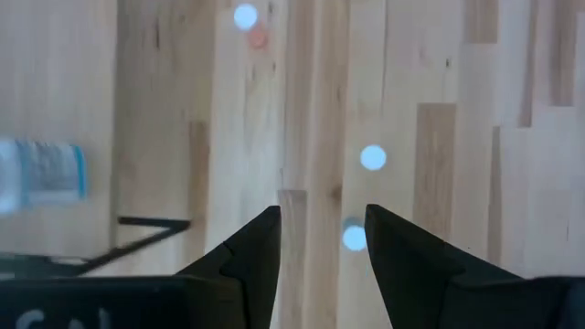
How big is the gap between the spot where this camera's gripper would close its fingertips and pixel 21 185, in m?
0.207

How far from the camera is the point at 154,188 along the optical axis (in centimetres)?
39.9

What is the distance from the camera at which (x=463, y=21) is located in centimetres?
36.0

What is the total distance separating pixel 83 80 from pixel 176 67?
0.159 m

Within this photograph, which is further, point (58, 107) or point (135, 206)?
point (135, 206)

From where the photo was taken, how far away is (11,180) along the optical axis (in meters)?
0.187

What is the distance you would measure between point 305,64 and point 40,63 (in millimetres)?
269

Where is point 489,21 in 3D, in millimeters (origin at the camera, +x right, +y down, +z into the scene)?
(237, -178, 356)

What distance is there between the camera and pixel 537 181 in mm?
352

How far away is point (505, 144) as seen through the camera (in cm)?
35.5

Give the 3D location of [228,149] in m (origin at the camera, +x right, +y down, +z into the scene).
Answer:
(-0.088, -0.024, 0.389)

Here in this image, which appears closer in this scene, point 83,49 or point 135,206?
point 83,49

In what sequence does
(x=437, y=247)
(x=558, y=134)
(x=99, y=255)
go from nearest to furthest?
(x=437, y=247), (x=99, y=255), (x=558, y=134)

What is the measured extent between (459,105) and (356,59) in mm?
138

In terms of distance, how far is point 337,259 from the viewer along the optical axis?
1.234ft

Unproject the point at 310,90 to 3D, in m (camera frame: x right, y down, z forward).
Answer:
(0.019, -0.100, 0.379)

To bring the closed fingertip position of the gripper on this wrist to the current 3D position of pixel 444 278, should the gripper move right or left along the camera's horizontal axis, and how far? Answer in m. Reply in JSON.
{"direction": "right", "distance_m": 0.020}

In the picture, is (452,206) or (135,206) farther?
(135,206)

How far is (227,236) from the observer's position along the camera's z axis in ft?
1.279

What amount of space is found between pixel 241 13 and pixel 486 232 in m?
0.386

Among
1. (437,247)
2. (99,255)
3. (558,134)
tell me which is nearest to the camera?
(437,247)

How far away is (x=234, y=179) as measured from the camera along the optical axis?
389mm

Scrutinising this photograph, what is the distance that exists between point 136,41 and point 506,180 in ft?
1.677

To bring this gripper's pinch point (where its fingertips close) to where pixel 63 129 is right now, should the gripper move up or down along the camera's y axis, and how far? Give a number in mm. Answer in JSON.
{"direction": "up", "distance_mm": 52}

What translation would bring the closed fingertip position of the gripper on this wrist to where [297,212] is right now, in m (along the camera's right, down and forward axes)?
(-0.007, 0.038, 0.271)

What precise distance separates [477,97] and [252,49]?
0.288 m

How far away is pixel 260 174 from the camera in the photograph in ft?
1.264
